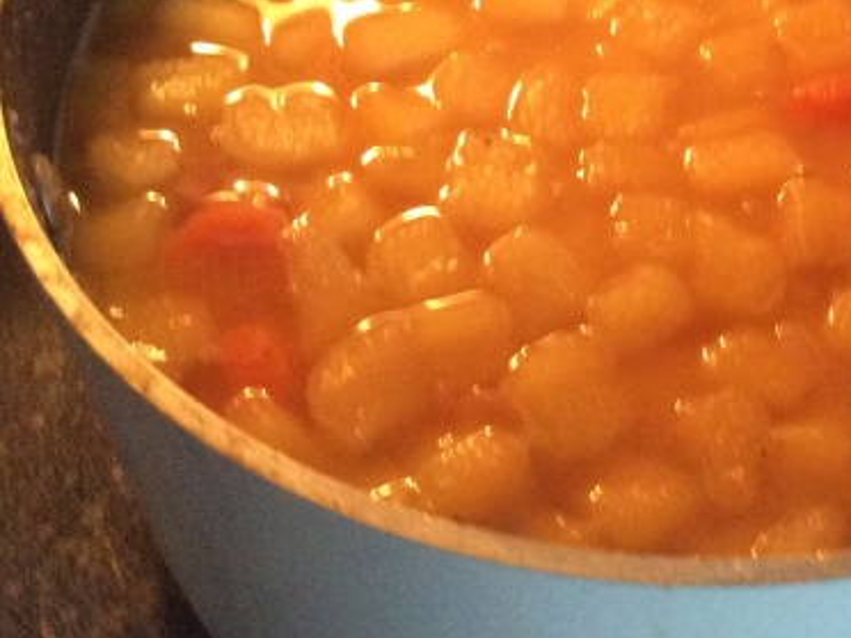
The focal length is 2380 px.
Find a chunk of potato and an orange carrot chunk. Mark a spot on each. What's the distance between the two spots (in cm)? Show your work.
Chunk of potato: at (406, 364), depth ≈ 39.9 cm
Orange carrot chunk: at (229, 254), depth ≈ 42.0 cm
Gap in the image plane ≈ 3.8 cm
Depth gap = 42.0 - 39.9 = 2.1 cm
Straight-line distance = √(gap in the image plane² + depth gap²) = √(3.8² + 2.1²) = 4.3 cm
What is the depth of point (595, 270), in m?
0.418
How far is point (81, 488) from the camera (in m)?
0.421
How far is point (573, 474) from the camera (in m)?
0.390
